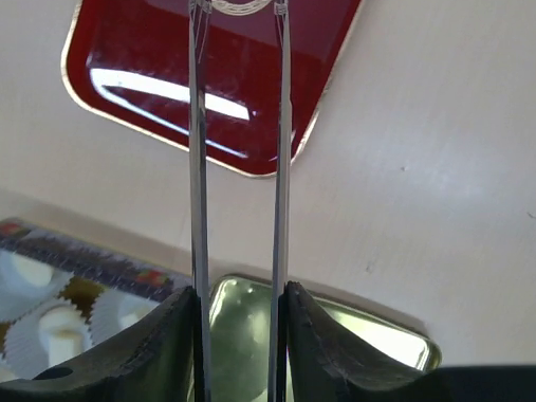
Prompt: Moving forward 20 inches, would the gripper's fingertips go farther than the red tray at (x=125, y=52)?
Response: Yes.

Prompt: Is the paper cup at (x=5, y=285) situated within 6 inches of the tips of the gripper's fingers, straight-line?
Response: No.

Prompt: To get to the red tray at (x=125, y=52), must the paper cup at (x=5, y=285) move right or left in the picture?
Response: right

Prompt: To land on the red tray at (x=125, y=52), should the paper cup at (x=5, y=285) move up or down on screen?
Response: up

